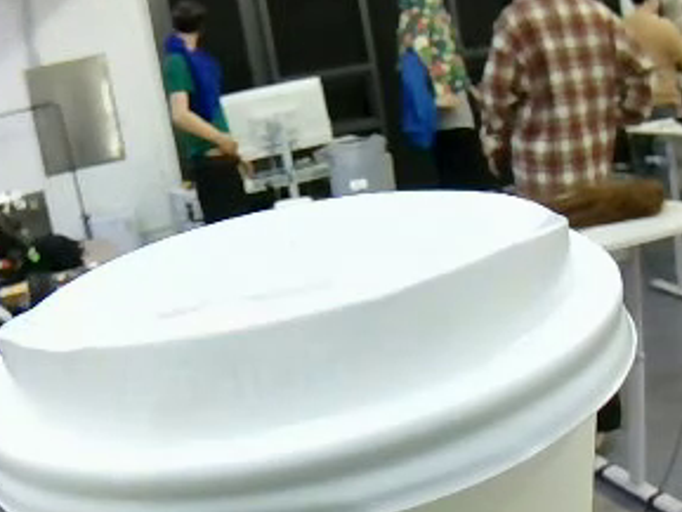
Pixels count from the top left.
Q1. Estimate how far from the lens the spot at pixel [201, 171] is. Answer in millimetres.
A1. 4502 millimetres

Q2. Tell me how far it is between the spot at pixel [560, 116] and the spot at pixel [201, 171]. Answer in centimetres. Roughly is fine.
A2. 242 centimetres

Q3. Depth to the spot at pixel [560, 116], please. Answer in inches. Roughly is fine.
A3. 99 inches

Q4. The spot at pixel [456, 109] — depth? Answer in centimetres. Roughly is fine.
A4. 465 centimetres

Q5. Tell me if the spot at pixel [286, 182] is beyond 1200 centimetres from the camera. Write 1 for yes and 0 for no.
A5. 0

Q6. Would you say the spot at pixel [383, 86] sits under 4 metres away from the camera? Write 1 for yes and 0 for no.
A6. 0

